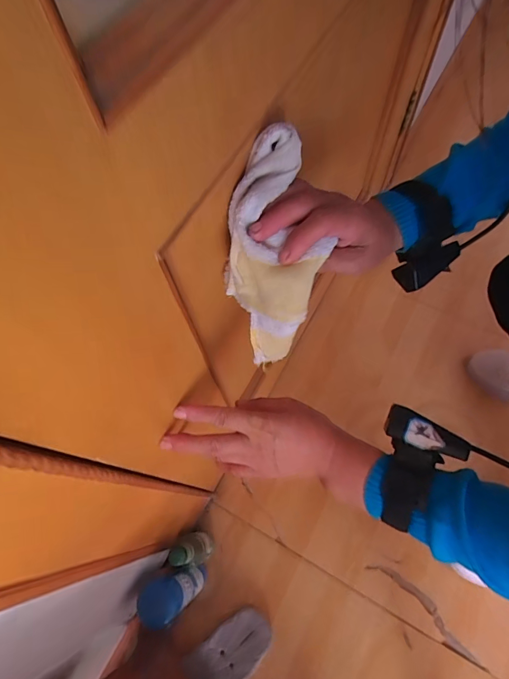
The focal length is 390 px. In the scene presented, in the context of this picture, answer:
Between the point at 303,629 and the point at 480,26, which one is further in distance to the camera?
the point at 480,26

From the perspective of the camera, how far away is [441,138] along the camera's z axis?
1304 millimetres

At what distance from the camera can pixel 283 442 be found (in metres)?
0.367

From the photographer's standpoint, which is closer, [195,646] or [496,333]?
[195,646]

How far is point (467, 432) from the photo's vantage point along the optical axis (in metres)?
0.839

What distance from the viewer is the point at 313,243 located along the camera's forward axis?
31.0cm

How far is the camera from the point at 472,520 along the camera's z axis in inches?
11.75

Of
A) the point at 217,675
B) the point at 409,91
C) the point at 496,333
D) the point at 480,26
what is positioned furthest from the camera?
the point at 480,26

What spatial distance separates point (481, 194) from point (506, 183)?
31mm

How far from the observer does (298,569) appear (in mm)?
726

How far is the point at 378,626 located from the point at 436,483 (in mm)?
539

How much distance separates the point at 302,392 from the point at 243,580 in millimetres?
368

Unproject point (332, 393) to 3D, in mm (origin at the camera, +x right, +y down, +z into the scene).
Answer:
(167, 115, 839)

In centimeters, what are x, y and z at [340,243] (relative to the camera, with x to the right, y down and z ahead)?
(7.4, -8.3, 34.0)

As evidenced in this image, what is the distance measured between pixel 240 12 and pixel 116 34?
73 mm

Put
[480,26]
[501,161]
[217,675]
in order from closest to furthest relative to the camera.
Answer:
[501,161], [217,675], [480,26]

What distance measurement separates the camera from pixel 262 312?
0.348 metres

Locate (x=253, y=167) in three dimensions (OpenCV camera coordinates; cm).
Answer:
(-0.1, -13.2, 30.3)

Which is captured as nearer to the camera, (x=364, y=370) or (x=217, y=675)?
(x=217, y=675)

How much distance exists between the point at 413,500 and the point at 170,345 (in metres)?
0.234

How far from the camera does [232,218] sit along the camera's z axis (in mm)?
319

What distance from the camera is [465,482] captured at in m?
0.322

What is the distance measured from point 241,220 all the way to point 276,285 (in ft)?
0.184
